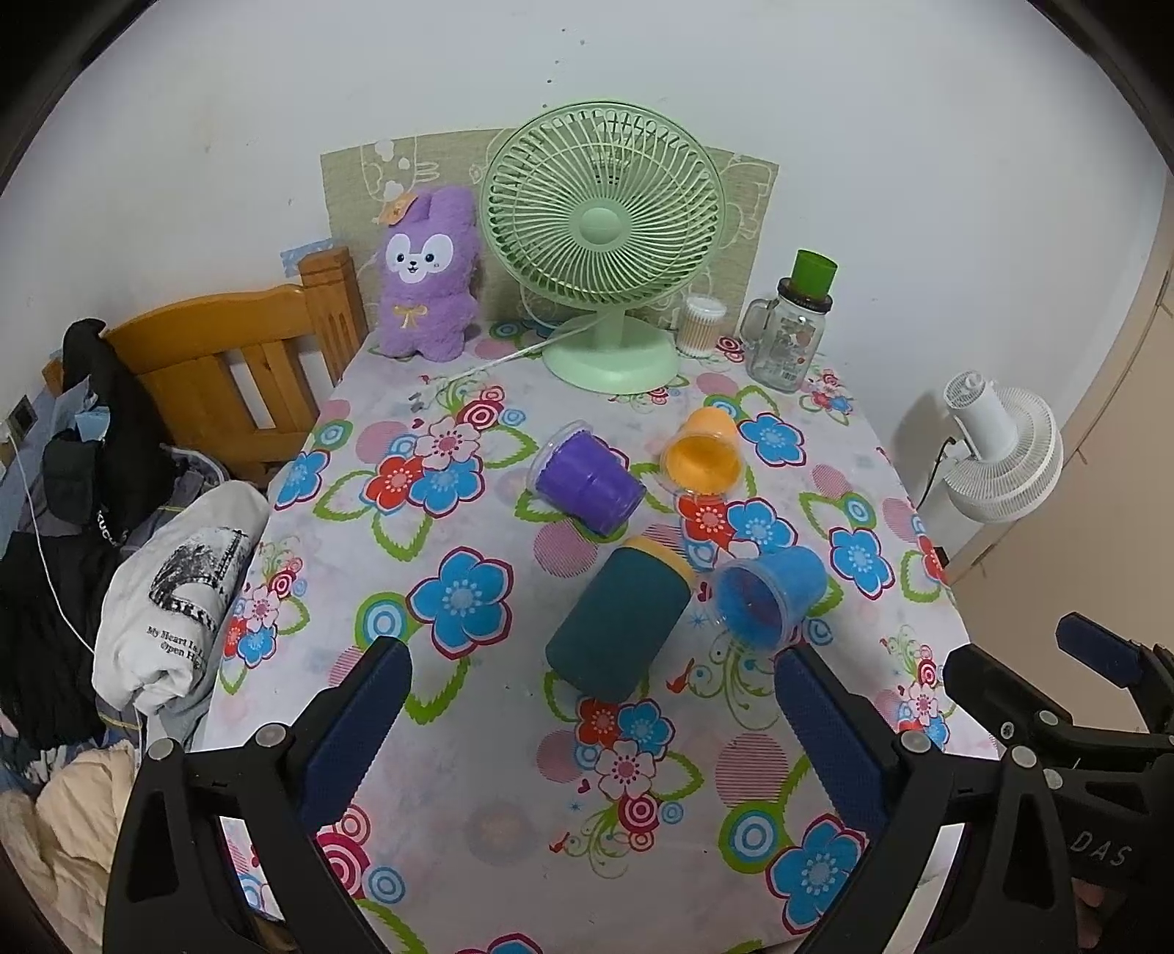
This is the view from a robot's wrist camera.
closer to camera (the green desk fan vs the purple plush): green desk fan
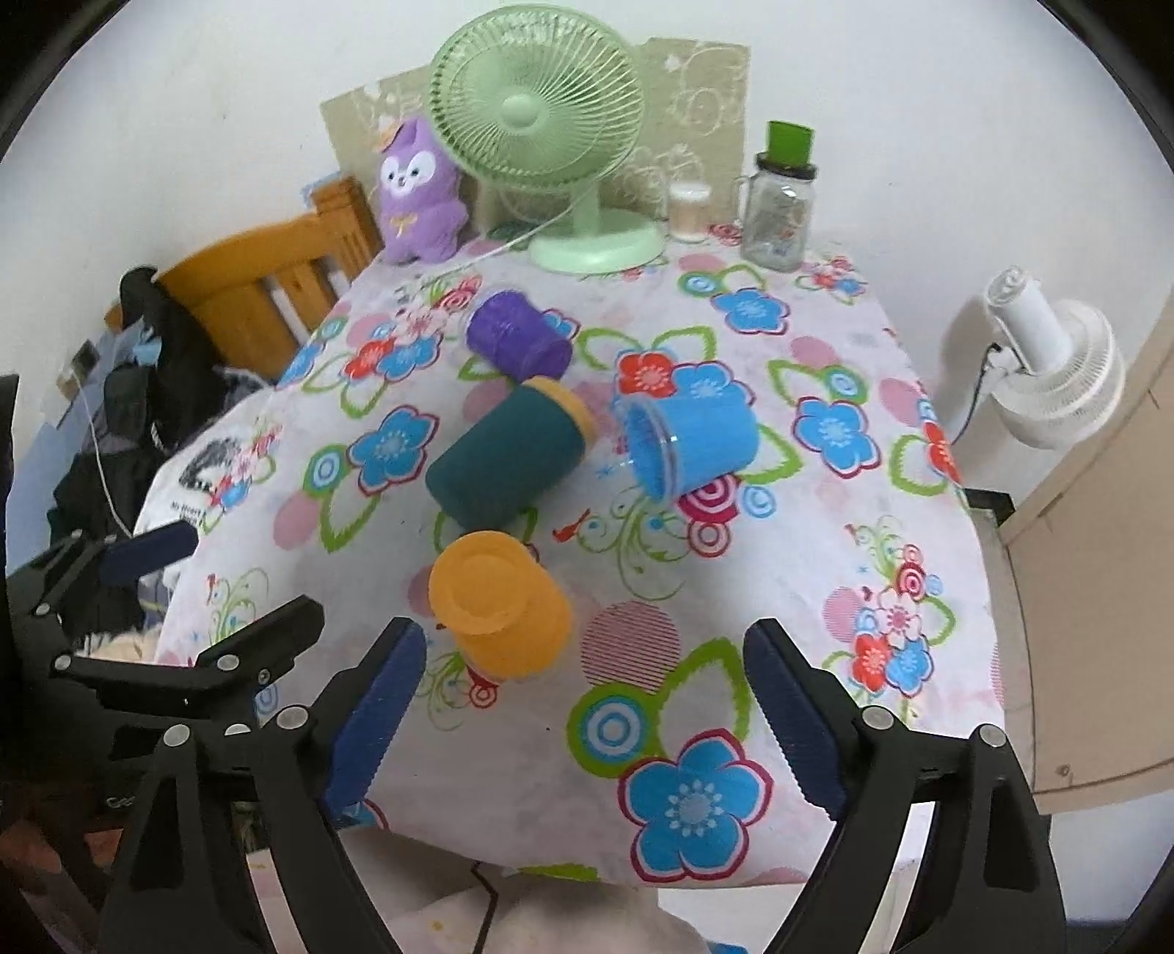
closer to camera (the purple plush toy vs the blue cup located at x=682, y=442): blue cup
